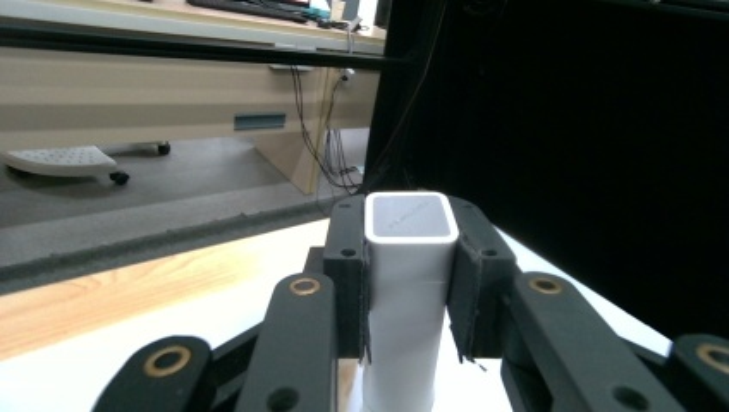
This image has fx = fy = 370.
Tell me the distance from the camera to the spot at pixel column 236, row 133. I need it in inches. 55.8
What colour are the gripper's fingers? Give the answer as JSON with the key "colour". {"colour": "black"}
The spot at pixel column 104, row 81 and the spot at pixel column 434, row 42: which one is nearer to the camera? spot at pixel column 104, row 81
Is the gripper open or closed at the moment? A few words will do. Closed around an object
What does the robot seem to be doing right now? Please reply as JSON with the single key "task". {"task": "gripping a white box-shaped object with a grey top"}
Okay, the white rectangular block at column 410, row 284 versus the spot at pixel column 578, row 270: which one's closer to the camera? white rectangular block at column 410, row 284
